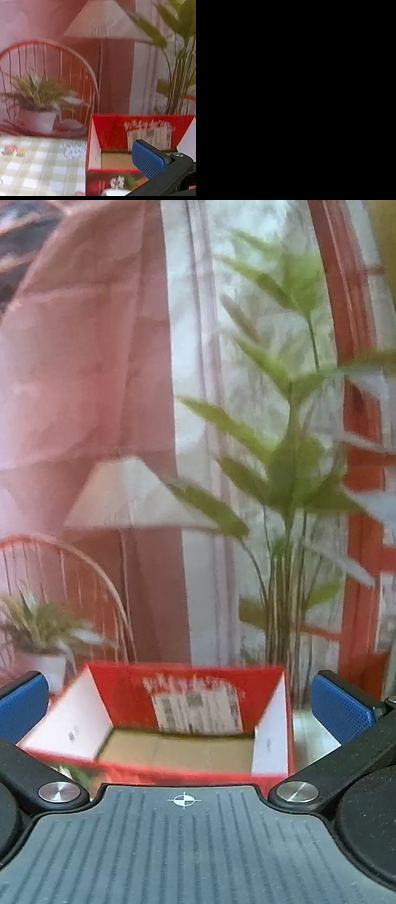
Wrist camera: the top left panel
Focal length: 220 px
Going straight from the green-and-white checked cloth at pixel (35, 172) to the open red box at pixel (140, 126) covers 307 millimetres.
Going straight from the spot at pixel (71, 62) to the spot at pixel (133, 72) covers 200 millimetres.
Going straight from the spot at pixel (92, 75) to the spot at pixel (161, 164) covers 600 millimetres.
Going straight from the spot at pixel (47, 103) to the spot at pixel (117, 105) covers 237 millimetres.
